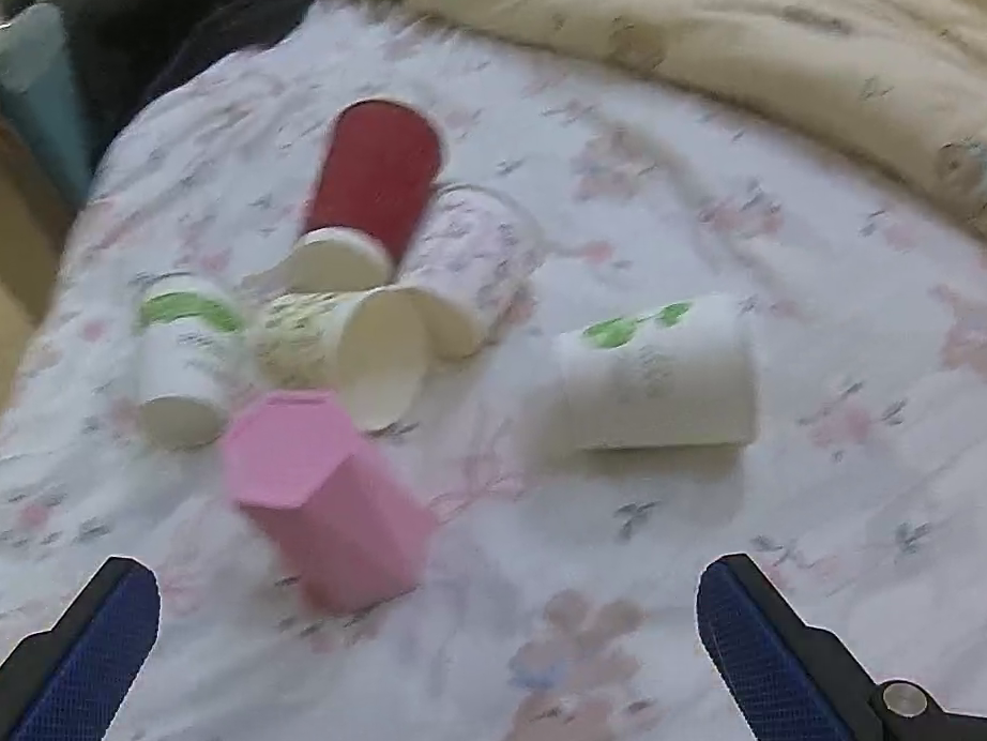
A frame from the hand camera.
Suppose each object is pasted where the other one was. Is the green leaf now to the left or right of the red ribbed cup?
Options: right | left
Answer: left
With a barrier placed midway between the red ribbed cup and the green leaf, which side of it in the image, right or left, would the arm reach to grab the green leaf?
Options: right | left
Answer: right
With two side-by-side cameras at this spot, which would have the smaller pixel offset between views: the green leaf or the red ribbed cup?
Options: the green leaf | the red ribbed cup
Answer: the red ribbed cup
Which of the green leaf or the red ribbed cup could a straight wire from the camera reach using the shorter length?
Options: the green leaf | the red ribbed cup
Answer: the green leaf
